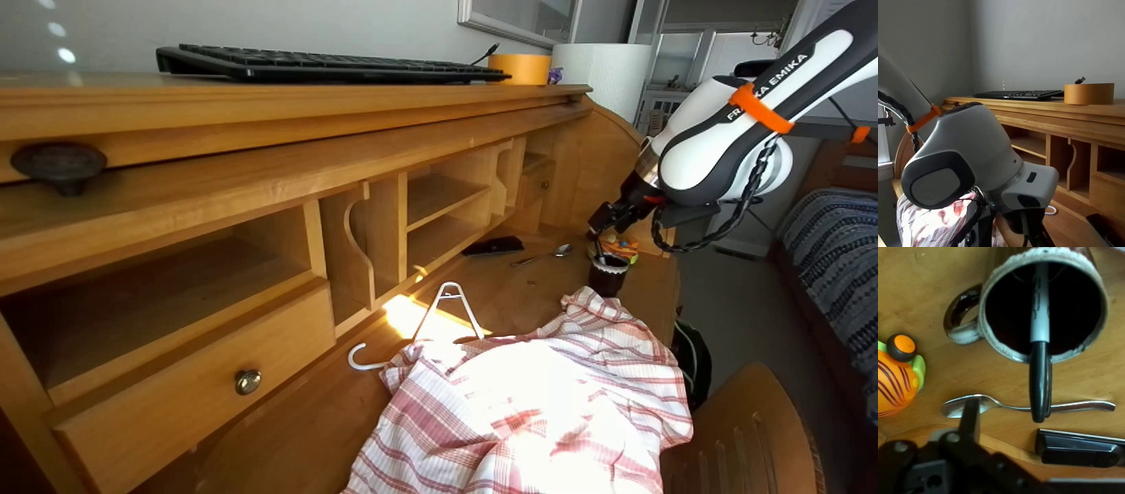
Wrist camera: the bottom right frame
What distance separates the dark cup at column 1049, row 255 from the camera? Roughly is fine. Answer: 150mm.
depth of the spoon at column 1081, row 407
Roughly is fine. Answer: 369mm.
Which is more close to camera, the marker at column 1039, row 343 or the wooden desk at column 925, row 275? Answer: The marker.
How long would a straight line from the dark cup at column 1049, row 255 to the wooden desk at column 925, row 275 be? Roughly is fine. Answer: 136mm.
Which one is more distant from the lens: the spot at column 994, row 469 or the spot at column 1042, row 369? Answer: The spot at column 1042, row 369.
